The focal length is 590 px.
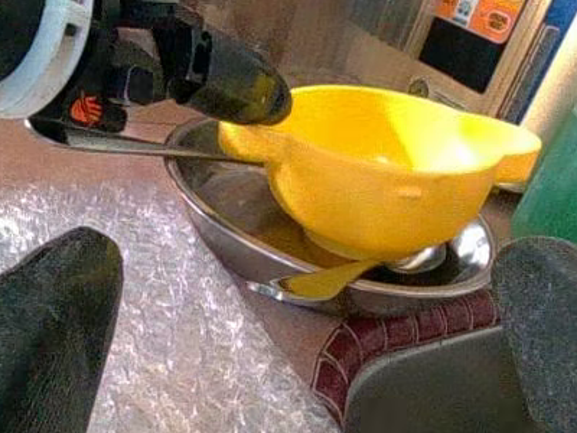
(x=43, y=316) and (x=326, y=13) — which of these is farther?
(x=326, y=13)

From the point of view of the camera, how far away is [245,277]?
236mm

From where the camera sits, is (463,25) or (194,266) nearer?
(194,266)

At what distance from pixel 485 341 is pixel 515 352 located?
0.699 ft

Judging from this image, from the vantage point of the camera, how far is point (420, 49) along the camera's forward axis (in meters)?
0.432

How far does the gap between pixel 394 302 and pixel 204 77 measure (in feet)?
0.359

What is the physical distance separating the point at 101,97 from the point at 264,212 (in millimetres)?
123

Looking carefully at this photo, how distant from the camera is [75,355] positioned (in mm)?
76

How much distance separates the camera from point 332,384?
0.214 m

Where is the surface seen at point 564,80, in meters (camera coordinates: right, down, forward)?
(0.162, -0.080, 0.349)

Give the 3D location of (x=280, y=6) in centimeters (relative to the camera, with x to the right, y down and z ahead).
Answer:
(-0.6, -15.3, 42.6)

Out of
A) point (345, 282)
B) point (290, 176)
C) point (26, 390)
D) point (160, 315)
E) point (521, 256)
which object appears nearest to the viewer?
point (26, 390)

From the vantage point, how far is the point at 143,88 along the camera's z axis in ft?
0.631

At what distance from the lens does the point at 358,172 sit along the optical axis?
8.86 inches

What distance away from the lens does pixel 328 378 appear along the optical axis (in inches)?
8.39

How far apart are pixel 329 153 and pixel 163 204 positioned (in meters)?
0.075

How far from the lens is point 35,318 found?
68 mm
